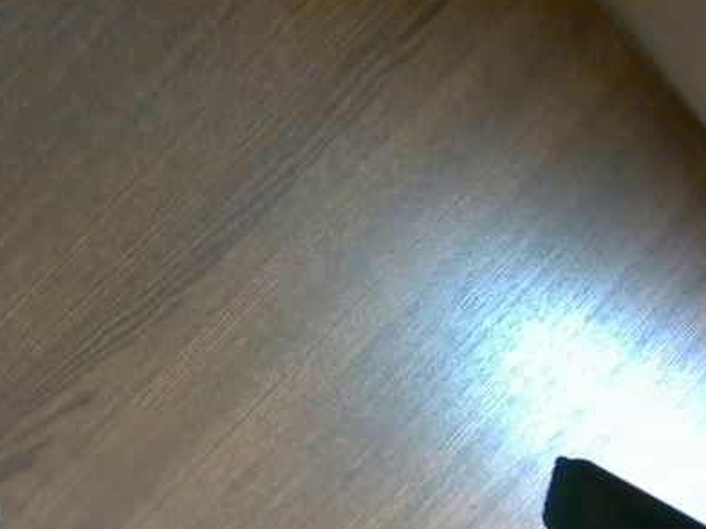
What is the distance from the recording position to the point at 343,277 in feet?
1.150

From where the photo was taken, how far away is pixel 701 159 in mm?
402

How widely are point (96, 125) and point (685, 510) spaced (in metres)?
0.457

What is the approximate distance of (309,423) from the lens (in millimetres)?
355

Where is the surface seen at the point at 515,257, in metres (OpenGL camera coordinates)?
(0.098, 0.004, -0.377)

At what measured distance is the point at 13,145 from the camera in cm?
29.4

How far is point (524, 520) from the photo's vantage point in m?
0.401

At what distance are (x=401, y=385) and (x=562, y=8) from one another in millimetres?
245

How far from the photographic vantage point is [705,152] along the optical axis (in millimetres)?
402

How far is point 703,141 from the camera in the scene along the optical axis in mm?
400

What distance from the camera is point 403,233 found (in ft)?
1.171

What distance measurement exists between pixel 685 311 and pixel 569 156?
0.133 metres

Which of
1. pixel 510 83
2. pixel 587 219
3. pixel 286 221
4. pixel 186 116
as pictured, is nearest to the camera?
pixel 186 116

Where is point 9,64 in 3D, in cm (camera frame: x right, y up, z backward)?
(-18.2, 10.7, -28.9)

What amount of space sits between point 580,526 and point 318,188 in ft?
0.881

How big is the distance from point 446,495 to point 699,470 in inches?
7.11

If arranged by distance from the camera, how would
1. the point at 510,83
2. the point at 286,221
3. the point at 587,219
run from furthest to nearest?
the point at 587,219 > the point at 510,83 > the point at 286,221

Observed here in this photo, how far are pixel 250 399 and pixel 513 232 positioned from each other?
0.624 ft

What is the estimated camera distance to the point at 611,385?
40.5 cm

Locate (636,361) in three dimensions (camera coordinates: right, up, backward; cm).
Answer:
(18.3, -6.4, -40.8)

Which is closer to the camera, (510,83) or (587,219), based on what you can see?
(510,83)

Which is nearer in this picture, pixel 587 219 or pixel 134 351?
pixel 134 351

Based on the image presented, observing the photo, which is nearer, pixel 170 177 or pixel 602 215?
pixel 170 177
